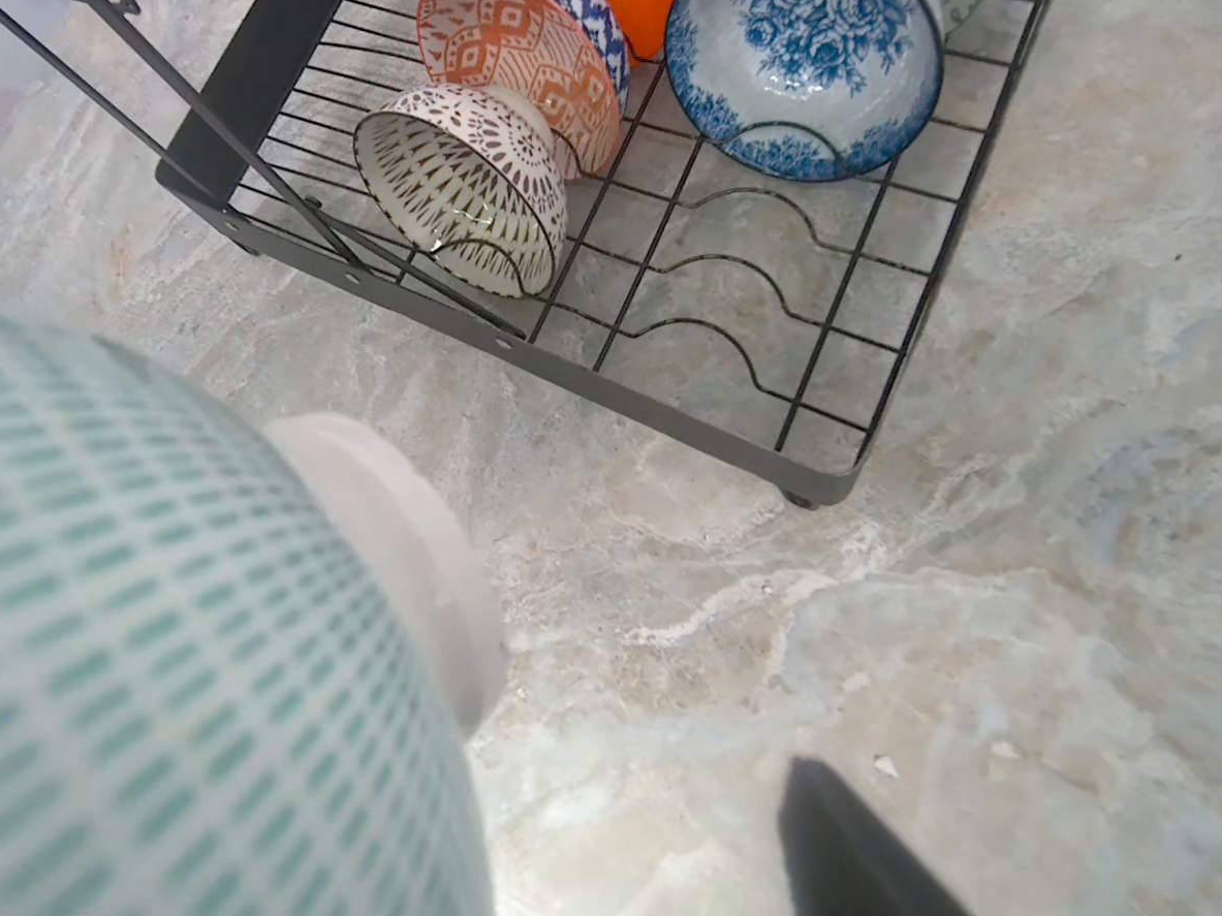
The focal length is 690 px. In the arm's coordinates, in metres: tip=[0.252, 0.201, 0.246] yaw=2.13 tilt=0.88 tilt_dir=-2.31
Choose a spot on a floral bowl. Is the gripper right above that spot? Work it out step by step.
Floral bowl: pixel (805, 59)
Going straight down, the gripper lands at: (685, 721)
Offset right in the image ≈ 0.086 m
Offset up in the image ≈ 0.282 m
Image right, in the arm's axes = (cos(yaw), sin(yaw)) = (cos(2.13), sin(2.13)) = (-0.531, 0.848)
Image up, in the arm's axes = (-sin(yaw), cos(yaw)) = (-0.848, -0.531)
Move = offset right × image right + offset up × image up = 0.086 × (-0.531, 0.848) + 0.282 × (-0.848, -0.531) = (-0.285, -0.077) m
New position = tip + move = (0.252, 0.201) + (-0.285, -0.077) = (-0.033, 0.124) m
Distance to move = √((-0.285)² + (-0.077)²) = 0.295 m
Lined up (within 0.02 m)? 0.295 ≥ 0.02, so no
